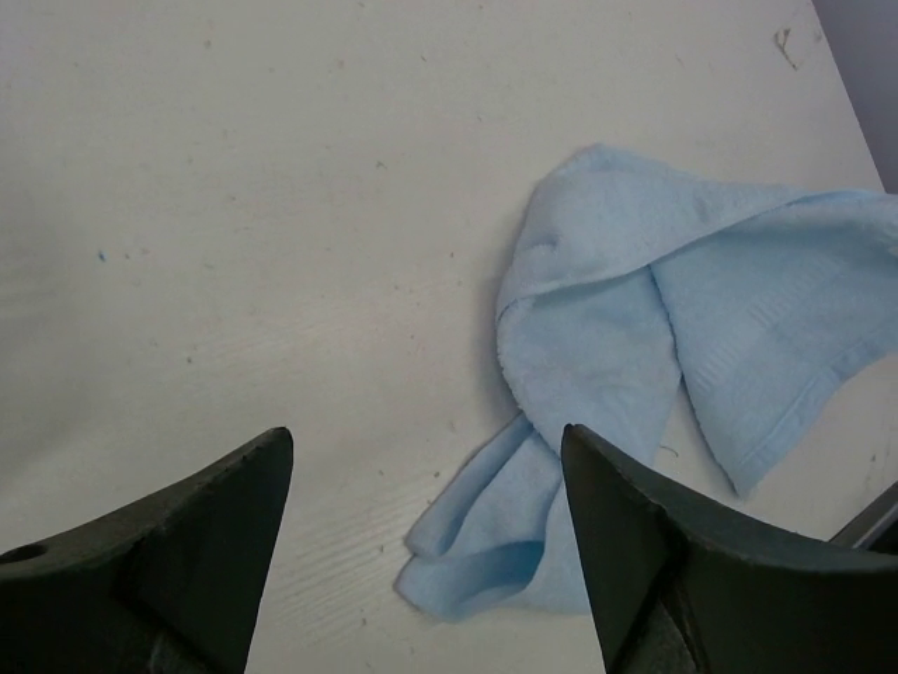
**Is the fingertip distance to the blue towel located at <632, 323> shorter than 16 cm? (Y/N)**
N

